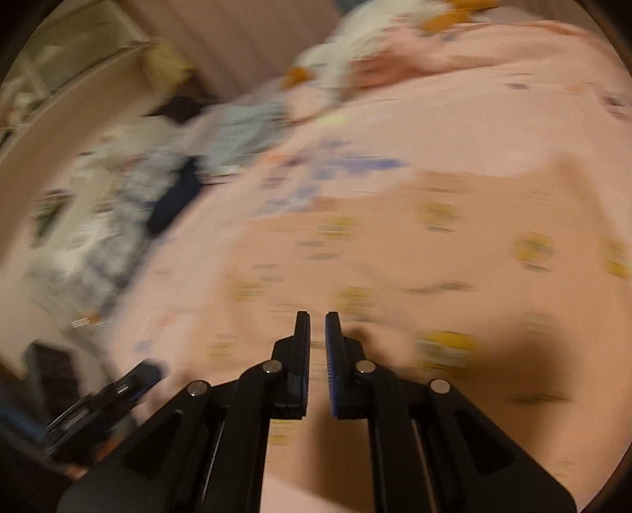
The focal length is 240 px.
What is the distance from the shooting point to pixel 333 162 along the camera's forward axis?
30.8 cm

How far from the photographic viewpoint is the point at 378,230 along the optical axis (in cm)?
18.4

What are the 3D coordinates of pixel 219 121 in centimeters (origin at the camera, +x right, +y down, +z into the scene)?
(-40.0, -56.1, 83.0)

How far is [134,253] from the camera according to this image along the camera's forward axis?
62.3 centimetres

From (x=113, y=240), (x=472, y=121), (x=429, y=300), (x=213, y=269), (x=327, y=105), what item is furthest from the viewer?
(x=113, y=240)

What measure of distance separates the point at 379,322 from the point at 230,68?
1651mm

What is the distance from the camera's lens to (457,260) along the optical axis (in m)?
0.130

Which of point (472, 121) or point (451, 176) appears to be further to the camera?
point (472, 121)

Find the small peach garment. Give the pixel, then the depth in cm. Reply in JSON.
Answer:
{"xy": [414, 252], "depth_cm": 15.2}

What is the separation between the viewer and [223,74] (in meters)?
1.139

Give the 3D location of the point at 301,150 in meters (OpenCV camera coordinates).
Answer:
(-0.027, -0.191, 0.404)

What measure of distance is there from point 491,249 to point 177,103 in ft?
5.462

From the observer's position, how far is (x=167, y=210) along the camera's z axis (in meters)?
0.611

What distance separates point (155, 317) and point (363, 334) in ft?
1.220

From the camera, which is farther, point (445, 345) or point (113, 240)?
point (113, 240)

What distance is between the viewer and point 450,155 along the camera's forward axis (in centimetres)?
19.0

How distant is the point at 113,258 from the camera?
0.574m

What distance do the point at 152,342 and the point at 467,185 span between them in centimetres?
44.0
